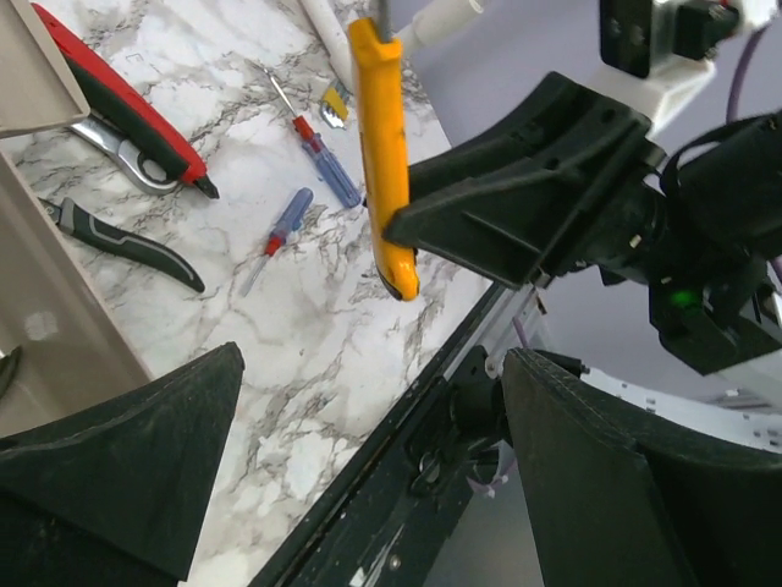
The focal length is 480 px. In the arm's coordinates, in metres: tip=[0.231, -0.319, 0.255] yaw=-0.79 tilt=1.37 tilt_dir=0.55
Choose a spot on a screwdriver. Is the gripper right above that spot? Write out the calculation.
Screwdriver: at (288, 223)
Where the gripper would land: (106, 428)
Offset right in the image ~ 0.107 m
Offset up in the image ~ 0.188 m
Image right, in the arm's axes = (cos(yaw), sin(yaw)) = (cos(-0.79), sin(-0.79)) = (0.704, -0.710)
Image up, in the arm's axes = (-sin(yaw), cos(yaw)) = (0.710, 0.704)
Move = offset right * image right + offset up * image up = 0.107 * (0.704, -0.710) + 0.188 * (0.710, 0.704) = (0.209, 0.056) m
Target = tip + move = (0.231, -0.319) + (0.209, 0.056) = (0.440, -0.263) m
Length of the move = sqrt(0.209**2 + 0.056**2) = 0.216 m
Lined up (within 0.02 m)? 0.216 >= 0.02, so no
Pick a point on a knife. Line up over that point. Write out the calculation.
Knife: at (71, 219)
Where the gripper would land: (106, 428)
Offset right in the image ~ -0.051 m
Offset up in the image ~ 0.122 m
Image right, in the arm's axes = (cos(yaw), sin(yaw)) = (cos(-0.79), sin(-0.79)) = (0.704, -0.710)
Image up, in the arm's axes = (-sin(yaw), cos(yaw)) = (0.710, 0.704)
Move = offset right * image right + offset up * image up = -0.051 * (0.704, -0.710) + 0.122 * (0.710, 0.704) = (0.051, 0.122) m
Target = tip + move = (0.231, -0.319) + (0.051, 0.122) = (0.282, -0.197) m
Length of the move = sqrt(0.051**2 + 0.122**2) = 0.132 m
Lined up already (within 0.02 m)? 0.132 >= 0.02, so no
